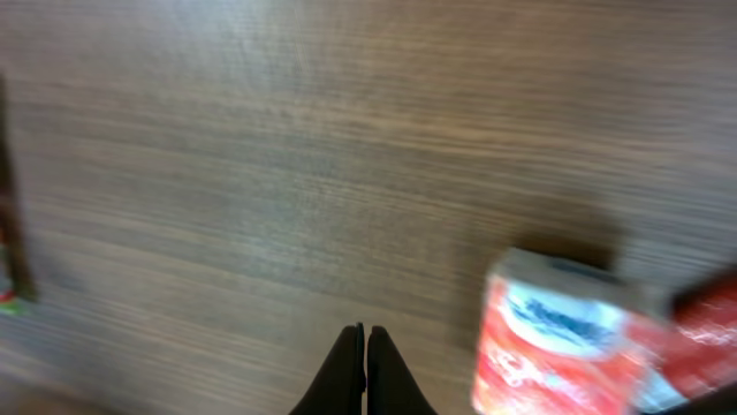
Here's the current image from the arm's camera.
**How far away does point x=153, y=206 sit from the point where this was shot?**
The camera is 7.6 inches from point x=153, y=206.

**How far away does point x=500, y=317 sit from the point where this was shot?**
The camera is 5.4 inches from point x=500, y=317.

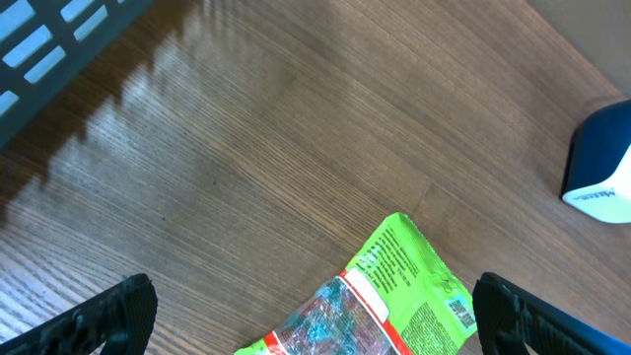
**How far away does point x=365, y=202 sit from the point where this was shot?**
The camera is 11.4 inches from point x=365, y=202.

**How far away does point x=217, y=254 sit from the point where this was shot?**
The camera is 9.7 inches from point x=217, y=254.

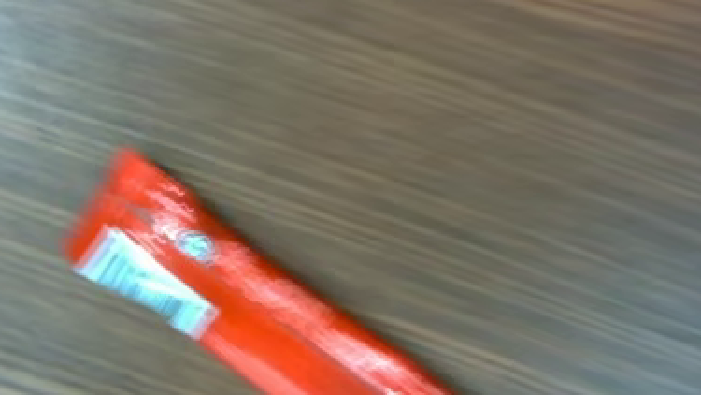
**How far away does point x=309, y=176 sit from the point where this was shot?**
The camera is 6.2 inches from point x=309, y=176.

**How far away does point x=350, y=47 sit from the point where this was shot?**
The camera is 6.1 inches from point x=350, y=47.

